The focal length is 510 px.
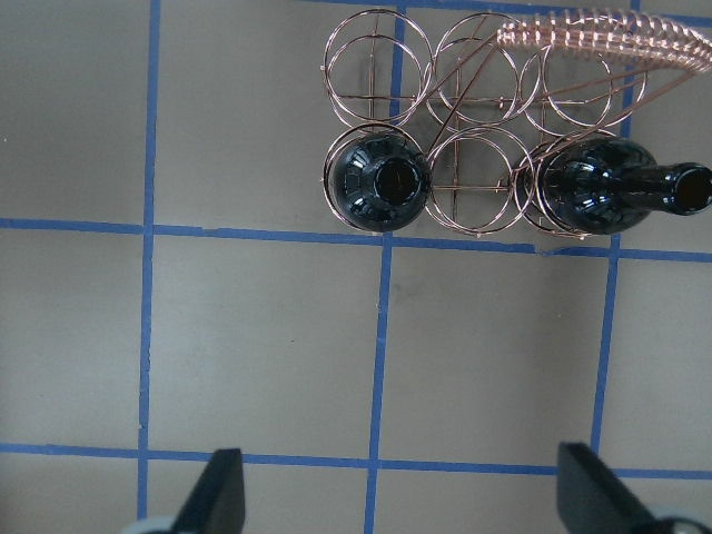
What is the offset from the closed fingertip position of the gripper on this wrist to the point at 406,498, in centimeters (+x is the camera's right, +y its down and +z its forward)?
(3.6, 19.2, 39.0)

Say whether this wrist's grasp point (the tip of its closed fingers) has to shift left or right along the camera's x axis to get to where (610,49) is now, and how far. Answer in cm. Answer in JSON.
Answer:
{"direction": "right", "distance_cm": 8.7}

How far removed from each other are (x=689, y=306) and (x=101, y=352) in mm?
614

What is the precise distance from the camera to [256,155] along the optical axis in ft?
1.690

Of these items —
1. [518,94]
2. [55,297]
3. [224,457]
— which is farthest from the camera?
[55,297]

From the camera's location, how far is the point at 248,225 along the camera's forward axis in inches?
20.52

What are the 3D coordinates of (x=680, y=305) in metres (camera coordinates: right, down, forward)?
(0.333, 0.044, 0.537)

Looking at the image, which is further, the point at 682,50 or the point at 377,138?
the point at 377,138

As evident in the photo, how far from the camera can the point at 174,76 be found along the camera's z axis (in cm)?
50.6

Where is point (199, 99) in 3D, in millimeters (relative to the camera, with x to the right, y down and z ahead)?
(-162, -163, 509)

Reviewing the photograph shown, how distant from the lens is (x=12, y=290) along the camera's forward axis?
52.3 centimetres

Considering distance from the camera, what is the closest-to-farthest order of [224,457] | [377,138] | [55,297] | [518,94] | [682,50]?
[224,457], [682,50], [377,138], [518,94], [55,297]

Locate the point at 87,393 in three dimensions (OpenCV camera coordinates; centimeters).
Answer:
(-28.7, 13.5, 53.4)

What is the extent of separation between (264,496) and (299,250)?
0.871 feet

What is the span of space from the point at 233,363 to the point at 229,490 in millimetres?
420

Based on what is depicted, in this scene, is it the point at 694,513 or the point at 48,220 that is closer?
the point at 48,220

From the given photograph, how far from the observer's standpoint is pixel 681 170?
274 millimetres

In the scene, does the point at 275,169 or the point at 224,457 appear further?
the point at 275,169

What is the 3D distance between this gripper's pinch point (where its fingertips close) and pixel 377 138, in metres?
0.255

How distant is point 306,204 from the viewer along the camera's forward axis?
1.707 feet

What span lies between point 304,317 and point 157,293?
5.98 inches

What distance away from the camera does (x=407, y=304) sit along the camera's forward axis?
531 mm

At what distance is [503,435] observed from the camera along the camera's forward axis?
54.6 centimetres

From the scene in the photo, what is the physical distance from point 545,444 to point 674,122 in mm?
359

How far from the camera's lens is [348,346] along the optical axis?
534 millimetres

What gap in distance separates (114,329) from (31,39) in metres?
0.298

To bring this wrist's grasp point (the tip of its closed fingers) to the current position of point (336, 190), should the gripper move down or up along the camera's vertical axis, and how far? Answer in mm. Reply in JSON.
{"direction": "up", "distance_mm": 113}
